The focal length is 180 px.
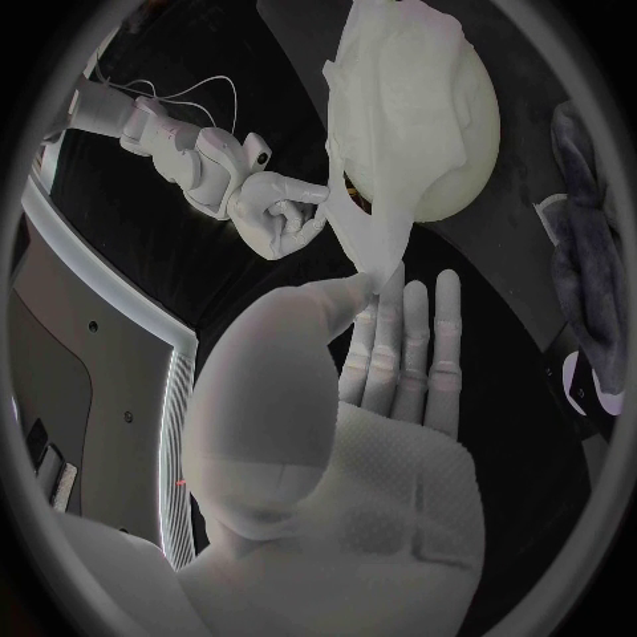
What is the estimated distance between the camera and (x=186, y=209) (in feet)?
2.844

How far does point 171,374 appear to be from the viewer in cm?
108.9

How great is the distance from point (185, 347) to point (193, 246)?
0.691 meters

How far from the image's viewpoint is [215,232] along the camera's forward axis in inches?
41.29

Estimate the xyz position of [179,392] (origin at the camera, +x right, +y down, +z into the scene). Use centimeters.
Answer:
(-108.5, 44.1, 110.1)

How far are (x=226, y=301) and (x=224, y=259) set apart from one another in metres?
0.282

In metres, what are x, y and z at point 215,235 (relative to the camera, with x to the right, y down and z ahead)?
(-0.717, -0.469, 1.061)

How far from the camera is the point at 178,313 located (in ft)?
4.242

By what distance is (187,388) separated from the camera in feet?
3.851

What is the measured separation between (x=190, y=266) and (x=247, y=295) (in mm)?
495

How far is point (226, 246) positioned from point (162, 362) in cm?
87.2

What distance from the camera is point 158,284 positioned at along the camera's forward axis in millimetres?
1070

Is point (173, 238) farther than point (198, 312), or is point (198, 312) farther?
point (198, 312)

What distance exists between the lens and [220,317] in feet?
4.283

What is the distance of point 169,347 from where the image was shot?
44.80 inches

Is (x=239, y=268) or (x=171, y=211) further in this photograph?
(x=239, y=268)
